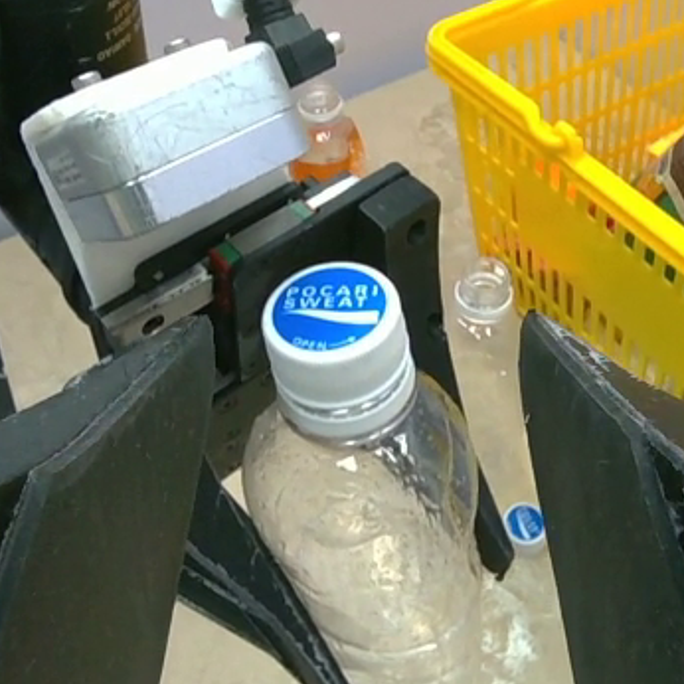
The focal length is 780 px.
To protect a centred gripper from the bottle cap at <522, 520>, on which side should a bumper pad go, right or left?
right
If you removed whichever of the bottle cap at <522, 520> or the wet bottle at <360, 463> is further left in the image, which would remain?
the bottle cap
Suppose the bottle cap at <522, 520> were placed in the small white cap at <335, 325>'s spot. Would it appear smaller in the camera image than it does now?
no
Suppose one were moved onto the camera's line of sight to the other, both keeping their distances. Which of the bottle cap at <522, 520> or the wet bottle at <360, 463> would do the blocking?
the wet bottle
Does reaching the orange bottle at <335, 155> with the camera take a longer move than reaching the small white cap at <335, 325>?
yes
If both were the same real size, which would look smaller in the photo: the orange bottle at <335, 155> or the wet bottle at <360, 463>?
the orange bottle
